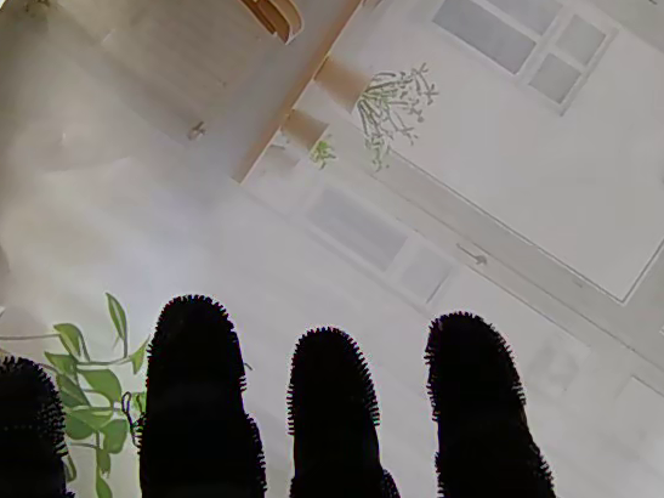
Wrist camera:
Q1. How far does the camera sit from the point at [272, 262] (cm)? Just the number.
A1. 64.1

Q2. What's the depth to the point at [90, 56] (cm)? Just the number.
A2. 61.3

Q3. For this image, determine the depth of the point at [40, 233]. (in cm) Just the number.
A3. 58.4

